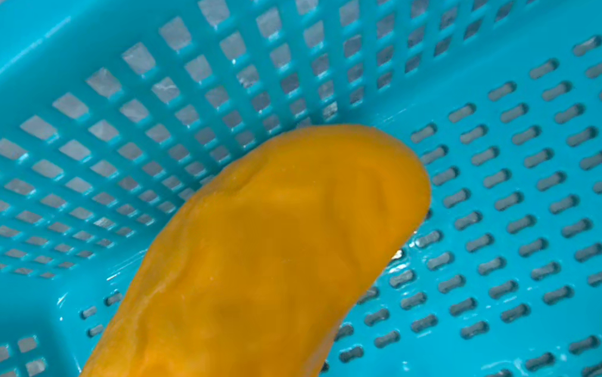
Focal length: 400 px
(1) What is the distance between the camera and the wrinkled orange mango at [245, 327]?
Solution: 4.5 in
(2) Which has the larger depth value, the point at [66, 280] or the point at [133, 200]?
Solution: The point at [66, 280]
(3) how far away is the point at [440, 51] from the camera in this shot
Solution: 6.4 in
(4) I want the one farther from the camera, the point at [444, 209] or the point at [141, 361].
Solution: The point at [444, 209]
